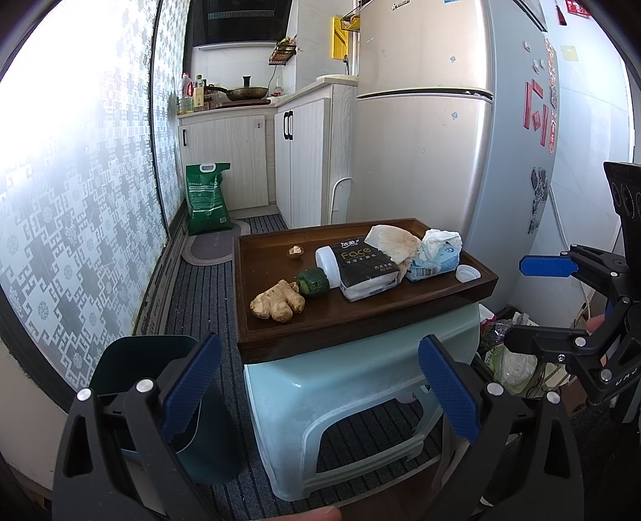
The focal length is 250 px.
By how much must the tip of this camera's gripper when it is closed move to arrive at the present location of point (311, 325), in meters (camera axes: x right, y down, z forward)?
(-0.005, 0.008, 0.042)

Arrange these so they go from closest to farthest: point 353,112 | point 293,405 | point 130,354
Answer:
point 293,405, point 130,354, point 353,112

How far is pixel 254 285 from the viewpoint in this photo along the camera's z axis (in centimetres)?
23.9

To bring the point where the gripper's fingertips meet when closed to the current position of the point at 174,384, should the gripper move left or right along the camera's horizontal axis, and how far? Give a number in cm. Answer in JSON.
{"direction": "left", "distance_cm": 4.7}

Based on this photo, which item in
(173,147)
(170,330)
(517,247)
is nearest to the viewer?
(517,247)

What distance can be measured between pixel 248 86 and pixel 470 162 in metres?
1.674

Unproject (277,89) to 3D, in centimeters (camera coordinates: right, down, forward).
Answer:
(-31.4, -134.4, 151.9)

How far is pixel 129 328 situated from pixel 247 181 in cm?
116.0

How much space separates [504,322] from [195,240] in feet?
4.676

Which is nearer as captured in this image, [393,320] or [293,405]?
[293,405]

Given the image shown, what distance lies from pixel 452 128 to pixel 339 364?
362 millimetres

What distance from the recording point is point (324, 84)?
557mm

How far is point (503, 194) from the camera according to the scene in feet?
1.086

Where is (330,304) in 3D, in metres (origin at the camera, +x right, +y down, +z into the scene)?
(0.011, 0.035, 0.216)

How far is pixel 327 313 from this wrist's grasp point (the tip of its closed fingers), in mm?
75

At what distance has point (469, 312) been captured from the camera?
218mm

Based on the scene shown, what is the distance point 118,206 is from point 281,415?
693 mm

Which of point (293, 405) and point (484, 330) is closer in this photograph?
point (293, 405)

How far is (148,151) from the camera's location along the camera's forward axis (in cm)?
72.6

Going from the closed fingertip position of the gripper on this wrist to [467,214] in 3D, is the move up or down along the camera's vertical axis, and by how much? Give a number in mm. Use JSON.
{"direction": "up", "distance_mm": 113}

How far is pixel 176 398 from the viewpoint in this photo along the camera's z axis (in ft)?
0.201

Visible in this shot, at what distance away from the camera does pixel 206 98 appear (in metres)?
1.166

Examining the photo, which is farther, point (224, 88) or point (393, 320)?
point (224, 88)

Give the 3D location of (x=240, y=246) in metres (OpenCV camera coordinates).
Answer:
(-0.093, -0.023, 0.286)

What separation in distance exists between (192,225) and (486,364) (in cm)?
149.7

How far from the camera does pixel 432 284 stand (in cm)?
24.2

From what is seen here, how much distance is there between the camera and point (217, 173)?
4.256 feet
